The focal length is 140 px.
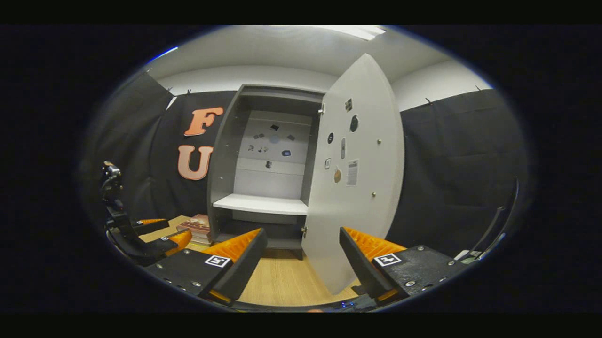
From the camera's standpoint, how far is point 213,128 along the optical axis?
2.572 ft

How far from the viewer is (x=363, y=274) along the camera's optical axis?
0.069 m

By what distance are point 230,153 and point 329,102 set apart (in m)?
0.492

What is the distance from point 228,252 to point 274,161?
0.735 meters

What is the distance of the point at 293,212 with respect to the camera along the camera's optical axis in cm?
51.7

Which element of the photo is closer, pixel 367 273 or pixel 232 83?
pixel 367 273

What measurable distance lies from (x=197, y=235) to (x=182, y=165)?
0.631 meters

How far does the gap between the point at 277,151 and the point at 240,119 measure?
30.0cm

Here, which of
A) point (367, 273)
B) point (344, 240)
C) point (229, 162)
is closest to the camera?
point (367, 273)

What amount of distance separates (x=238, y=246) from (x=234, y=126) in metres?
0.611

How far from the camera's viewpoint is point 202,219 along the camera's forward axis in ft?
1.942

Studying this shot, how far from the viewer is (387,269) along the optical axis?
53mm

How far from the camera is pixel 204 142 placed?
77.6cm

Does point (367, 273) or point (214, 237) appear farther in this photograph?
point (214, 237)

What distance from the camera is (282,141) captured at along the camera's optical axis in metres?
0.794

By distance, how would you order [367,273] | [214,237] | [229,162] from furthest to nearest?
1. [229,162]
2. [214,237]
3. [367,273]

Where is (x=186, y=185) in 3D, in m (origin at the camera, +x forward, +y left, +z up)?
(0.755, 0.827, -0.044)

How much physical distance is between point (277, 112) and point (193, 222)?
0.853 meters

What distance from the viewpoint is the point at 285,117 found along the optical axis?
78.3cm

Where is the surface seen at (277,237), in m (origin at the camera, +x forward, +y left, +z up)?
(0.609, 0.113, -0.305)

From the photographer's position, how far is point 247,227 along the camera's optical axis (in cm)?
65.8

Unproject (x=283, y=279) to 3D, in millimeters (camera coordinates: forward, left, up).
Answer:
(390, 65, -417)
